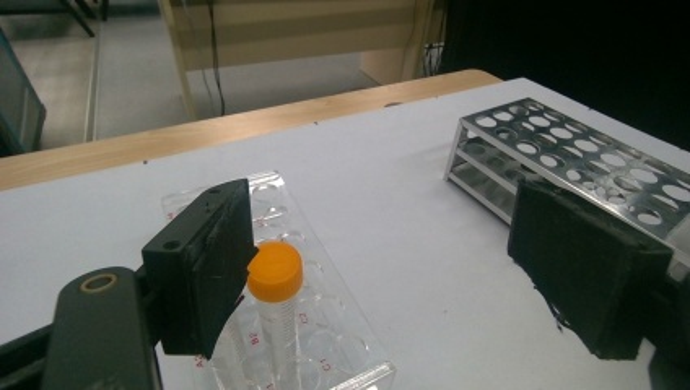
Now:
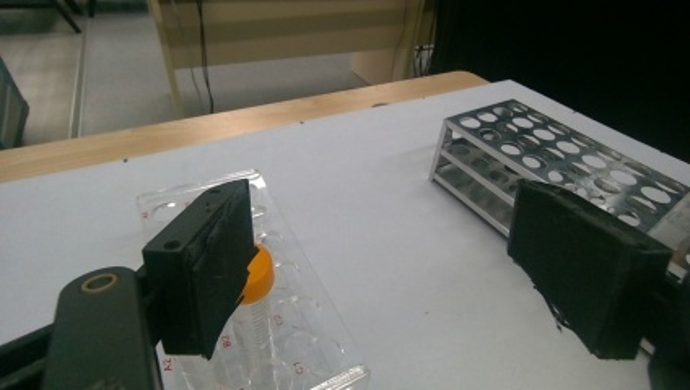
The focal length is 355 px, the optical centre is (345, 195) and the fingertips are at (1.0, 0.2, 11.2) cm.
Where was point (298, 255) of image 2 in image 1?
[320, 255]
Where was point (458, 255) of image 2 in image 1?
[475, 255]
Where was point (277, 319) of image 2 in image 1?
[303, 317]
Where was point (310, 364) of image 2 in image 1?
[335, 361]
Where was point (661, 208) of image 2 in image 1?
[684, 207]
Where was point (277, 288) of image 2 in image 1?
[303, 287]
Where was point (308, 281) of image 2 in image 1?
[331, 280]
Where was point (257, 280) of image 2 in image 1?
[287, 279]
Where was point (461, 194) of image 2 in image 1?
[477, 193]
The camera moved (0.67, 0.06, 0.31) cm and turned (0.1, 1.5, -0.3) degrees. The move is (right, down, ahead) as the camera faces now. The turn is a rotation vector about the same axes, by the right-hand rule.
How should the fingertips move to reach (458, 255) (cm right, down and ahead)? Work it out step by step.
Match in image 1: (475, 255)
Lens distortion: small
Without the rotation = (475, 255) rotated by (-0.1, -1.5, 0.3) degrees = (464, 256)
Shift in x = 464 − 458 = 6 px, too small to triangulate
Depth by eye ≈ 29.6 cm
Right of the camera = (x − centre x) × depth / focal length = (458 − 345) × 29.6 / 355 = 9.4 cm
Down from the camera = (y − centre y) × depth / focal length = (255 − 195) × 29.6 / 355 = 5.0 cm
Offset = (right, down, depth) − fingertips = (9.4, 5.0, 29.6) − (1.0, 0.2, 11.2) = (8.4, 4.8, 18.4) cm
Between the fingers? no
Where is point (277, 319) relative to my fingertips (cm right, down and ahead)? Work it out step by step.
Match in image 1: (303, 317)
Lens distortion: small
Without the rotation = (303, 317) rotated by (-0.1, -1.5, 0.3) degrees = (293, 318)
Shift in x = 293 − 277 = 16 px
Pixels from centre = 293 − 345 = -52 px
Depth = (focal length × move right − pixels from centre × move ahead) / shift = (355 × 0.67 − (-52) × 0.31) / 16 = (237.85 − (-16.12)) / 16 = 253.97 / 16 = 15.9 cm
Right of the camera = (x − centre x) × depth / focal length = (277 − 345) × 15.9 / 355 = -3.0 cm
Down from the camera = (y − centre y) × depth / focal length = (319 − 195) × 15.9 / 355 = 5.6 cm
Offset = (right, down, depth) − fingertips = (-3.0, 5.6, 15.9) − (1.0, 0.2, 11.2) = (-4.0, 5.4, 4.7) cm
Between the fingers? no
